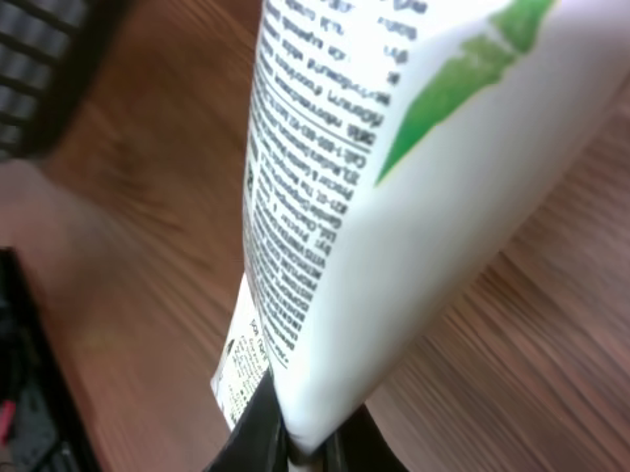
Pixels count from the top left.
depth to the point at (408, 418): 255 millimeters.
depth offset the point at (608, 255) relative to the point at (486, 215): 166 millimeters.
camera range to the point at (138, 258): 389 millimeters.
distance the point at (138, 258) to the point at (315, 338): 361 millimeters.
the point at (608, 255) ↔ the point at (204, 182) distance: 290 millimeters.
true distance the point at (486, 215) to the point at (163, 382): 352 millimeters.
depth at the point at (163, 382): 350 millimeters.
